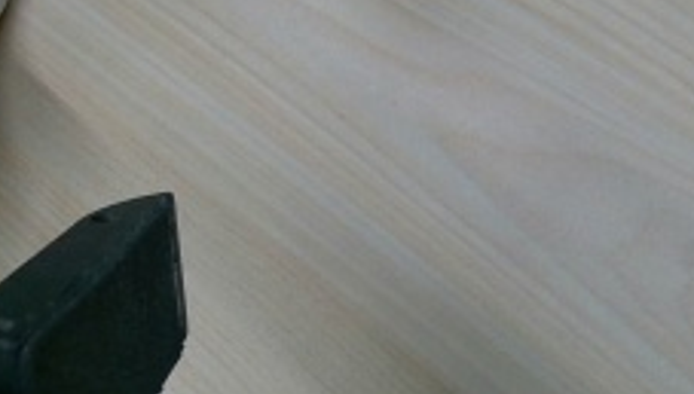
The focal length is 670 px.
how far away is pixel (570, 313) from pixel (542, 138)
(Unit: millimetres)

50 millimetres

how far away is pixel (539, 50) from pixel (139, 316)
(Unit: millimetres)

150 millimetres

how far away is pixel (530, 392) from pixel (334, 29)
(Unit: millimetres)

119 millimetres

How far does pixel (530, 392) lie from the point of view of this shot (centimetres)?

16.4 centimetres

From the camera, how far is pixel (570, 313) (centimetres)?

16.9 centimetres

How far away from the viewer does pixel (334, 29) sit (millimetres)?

204 millimetres

